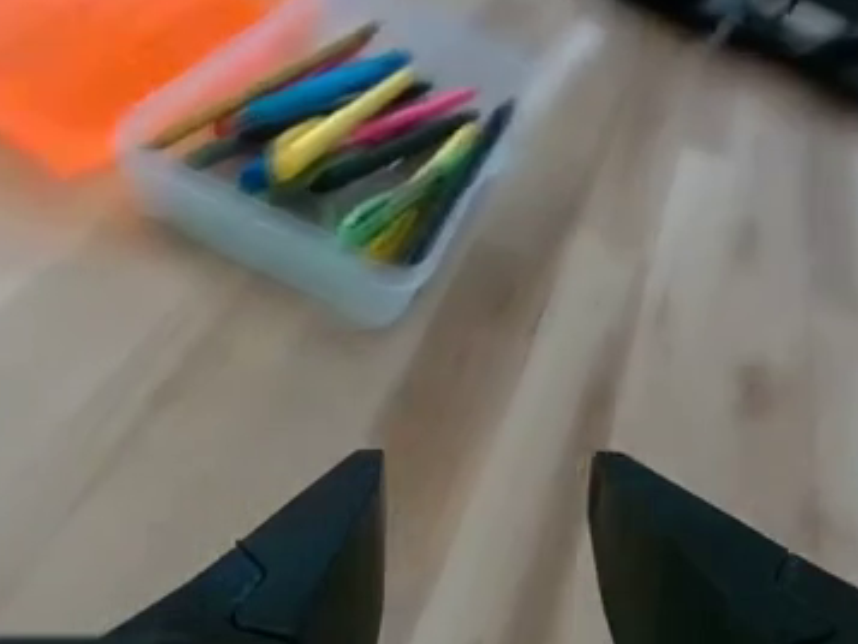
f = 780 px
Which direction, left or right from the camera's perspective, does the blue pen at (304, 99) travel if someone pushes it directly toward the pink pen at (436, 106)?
right
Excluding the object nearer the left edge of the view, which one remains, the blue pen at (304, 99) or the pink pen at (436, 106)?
the pink pen
